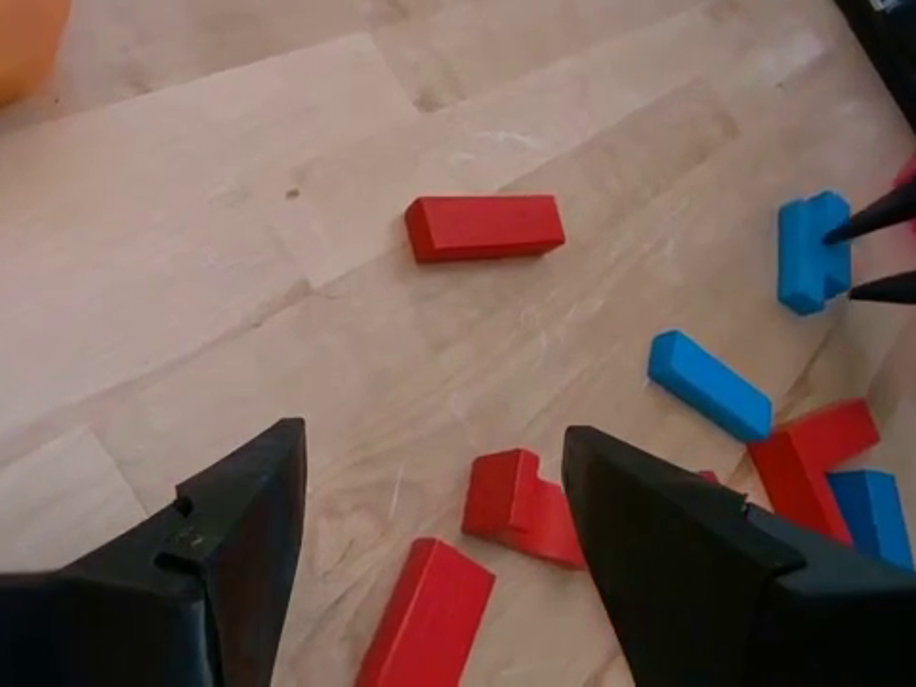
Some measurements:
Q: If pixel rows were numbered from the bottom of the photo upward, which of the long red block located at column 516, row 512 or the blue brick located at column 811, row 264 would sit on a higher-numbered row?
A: The blue brick.
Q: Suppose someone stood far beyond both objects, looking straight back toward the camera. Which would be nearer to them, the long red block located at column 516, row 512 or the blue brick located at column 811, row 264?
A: The blue brick.
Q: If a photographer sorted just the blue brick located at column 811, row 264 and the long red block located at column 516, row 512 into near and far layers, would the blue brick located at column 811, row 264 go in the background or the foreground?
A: The background.
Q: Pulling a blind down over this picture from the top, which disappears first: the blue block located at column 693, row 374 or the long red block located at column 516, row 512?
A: The blue block.
